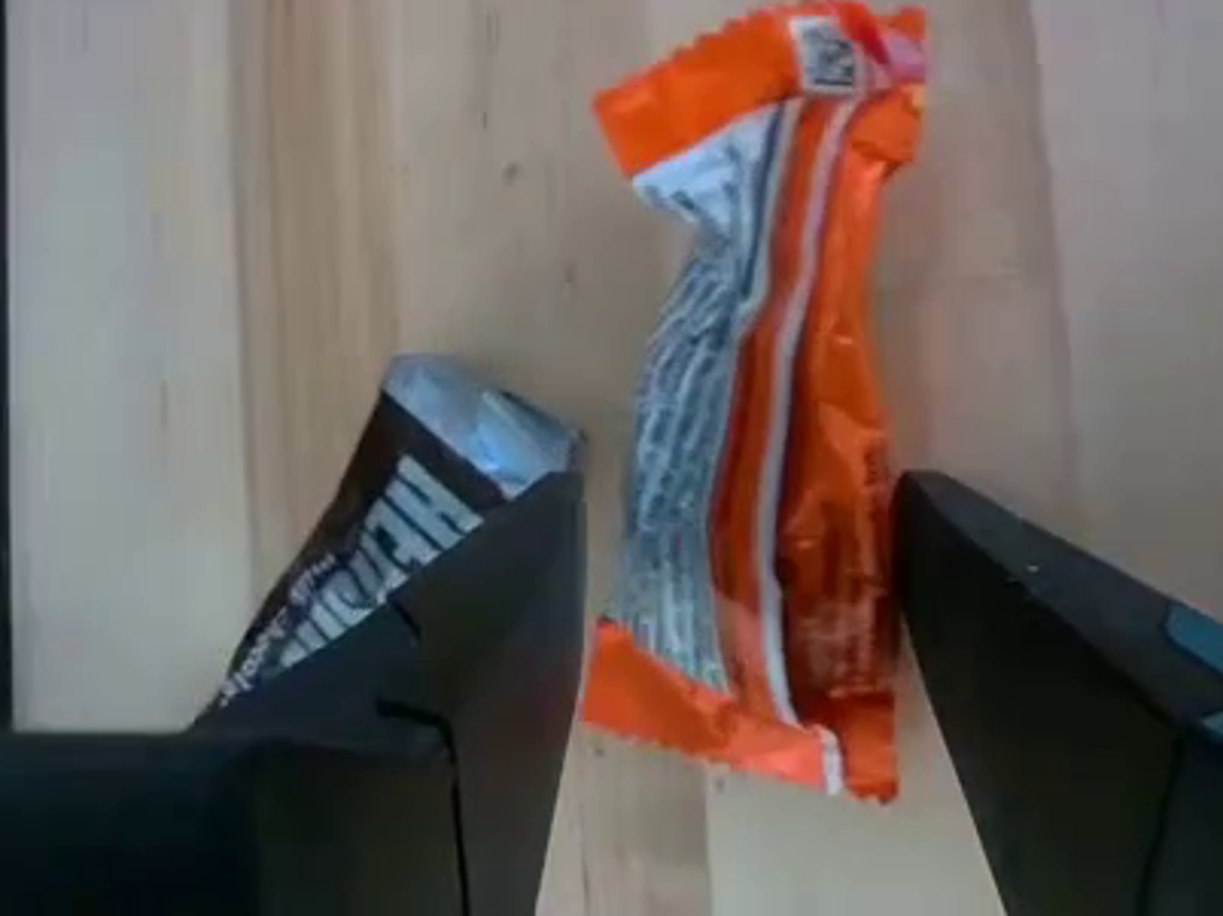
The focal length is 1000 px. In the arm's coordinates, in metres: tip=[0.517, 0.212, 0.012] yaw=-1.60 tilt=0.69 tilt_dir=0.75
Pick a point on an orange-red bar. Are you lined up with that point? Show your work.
Orange-red bar: at (759, 537)
Spot straight below the gripper: (772, 530)
Error right in the image ≈ 0.005 m
Error up in the image ≈ 0.000 m
Image right, in the arm's axes = (cos(yaw), sin(yaw)) = (cos(-1.60), sin(-1.60)) = (-0.029, -1.000)
Image up, in the arm's axes = (-sin(yaw), cos(yaw)) = (1.000, -0.029)
Move = error right × image right + error up × image up = 0.005 × (-0.029, -1.000) + 0.000 × (1.000, -0.029) = (0.000, -0.005) m
Target = tip + move = (0.517, 0.212) + (0.000, -0.005) = (0.517, 0.207) m
Distance to move = √(0.000² + (-0.005)²) = 0.005 m
Lined up (within 0.02 m)? 0.005 < 0.02, so yes
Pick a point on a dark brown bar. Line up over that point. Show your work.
Dark brown bar: at (384, 552)
Spot straight below the gripper: (772, 530)
Error right in the image ≈ -0.051 m
Error up in the image ≈ -0.003 m
Image right, in the arm's axes = (cos(yaw), sin(yaw)) = (cos(-1.60), sin(-1.60)) = (-0.029, -1.000)
Image up, in the arm's axes = (-sin(yaw), cos(yaw)) = (1.000, -0.029)
Move = error right × image right + error up × image up = -0.051 × (-0.029, -1.000) + (-0.003) × (1.000, -0.029) = (-0.002, 0.051) m
Target = tip + move = (0.517, 0.212) + (-0.002, 0.051) = (0.515, 0.263) m
Distance to move = √((-0.002)² + 0.051²) = 0.051 m
Lined up before moving (within 0.02 m)? 0.051 ≥ 0.02, so no
